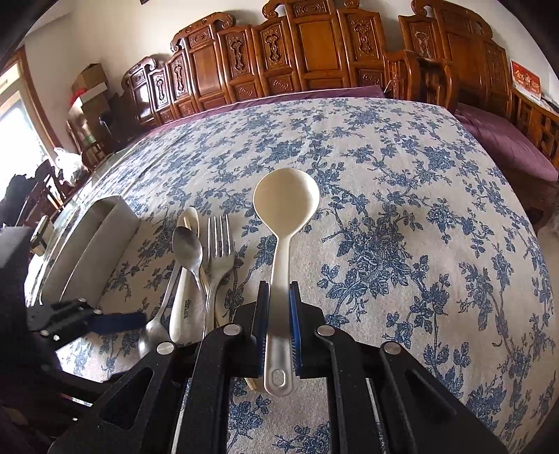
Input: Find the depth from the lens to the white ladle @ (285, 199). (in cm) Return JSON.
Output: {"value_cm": 17}
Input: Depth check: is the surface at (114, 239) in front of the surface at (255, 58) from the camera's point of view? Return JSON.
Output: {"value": true}
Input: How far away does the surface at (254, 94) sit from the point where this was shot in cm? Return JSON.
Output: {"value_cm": 104}
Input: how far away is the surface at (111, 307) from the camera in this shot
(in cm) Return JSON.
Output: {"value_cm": 19}
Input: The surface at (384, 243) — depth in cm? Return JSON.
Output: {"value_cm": 17}
